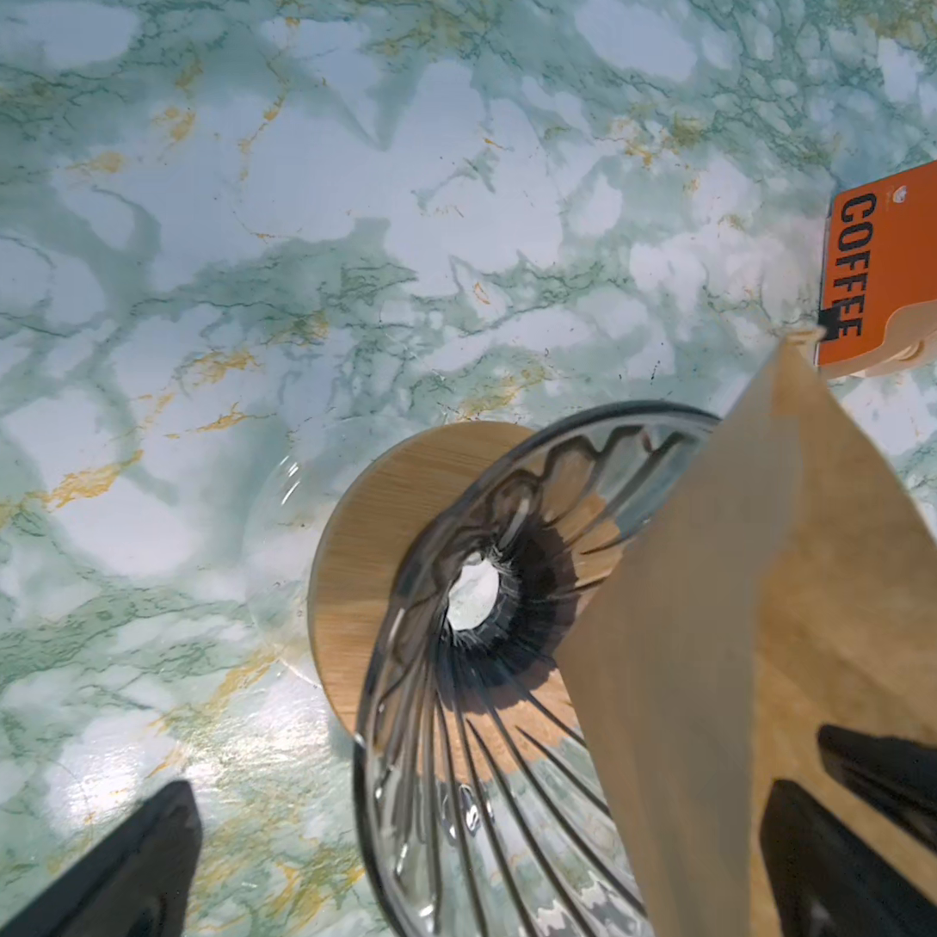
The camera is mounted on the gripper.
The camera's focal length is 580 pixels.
What lateral offset do the fingertips have to make up to be aligned with the orange filter pack marked COFFEE at x=932, y=227?
1) 0.274m to the left 2) 0.274m to the right
2
Quick check: fingertips to the orange filter pack marked COFFEE at x=932, y=227, along the approach axis, how far?
1) 0.304m 2) 0.182m 3) 0.109m 4) 0.507m
1
Does the robot need to move its hand up or down, as its camera sees things, to point at the orange filter pack marked COFFEE at x=932, y=227?
1) up 2) down
1
